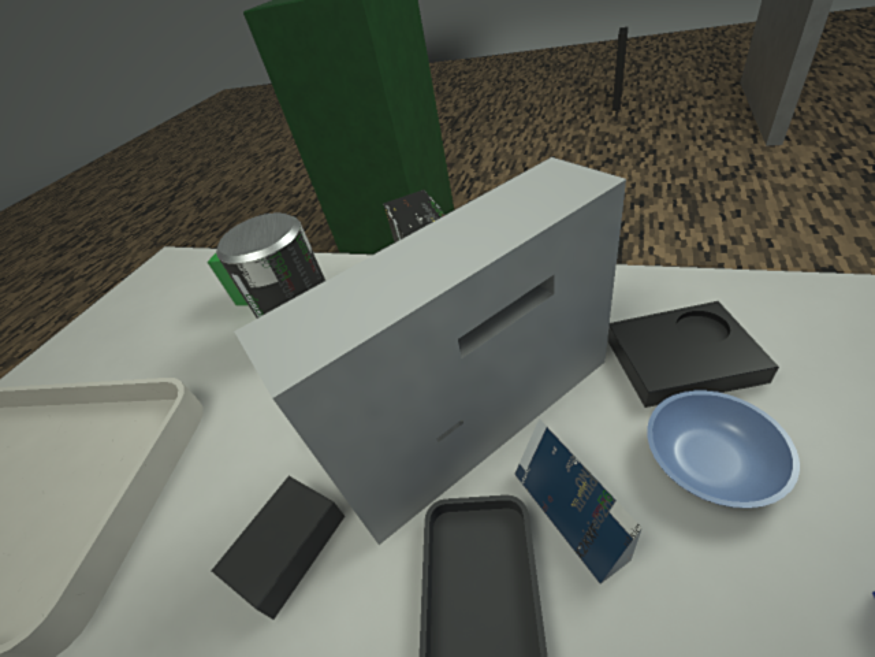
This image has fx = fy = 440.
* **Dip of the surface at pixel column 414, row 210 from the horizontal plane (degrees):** 0°
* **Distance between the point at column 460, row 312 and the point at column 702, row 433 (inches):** 7.6 inches
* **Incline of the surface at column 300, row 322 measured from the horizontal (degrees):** 0°
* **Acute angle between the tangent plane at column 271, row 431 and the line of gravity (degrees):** 90°
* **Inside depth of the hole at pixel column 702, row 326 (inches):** 0.2 inches
